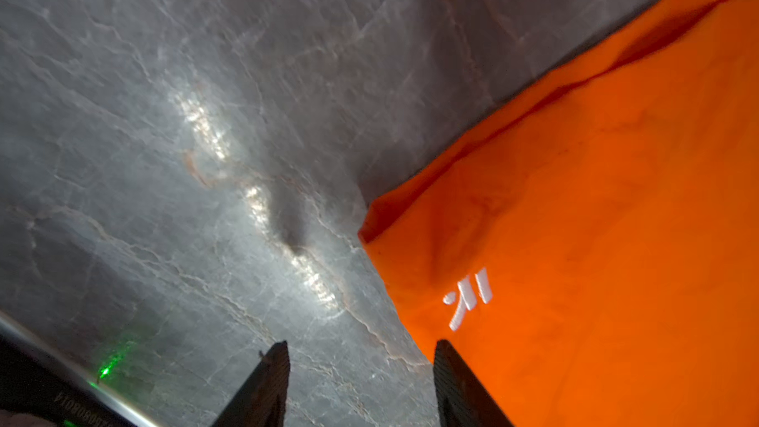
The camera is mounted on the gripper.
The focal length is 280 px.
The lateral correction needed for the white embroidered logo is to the right.
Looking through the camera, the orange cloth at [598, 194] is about 12.0 cm away.
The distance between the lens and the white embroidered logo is 12.9 cm.
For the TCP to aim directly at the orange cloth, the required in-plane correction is 10.3 cm to the right and 3.5 cm up.
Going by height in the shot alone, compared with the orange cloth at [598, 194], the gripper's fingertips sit lower.
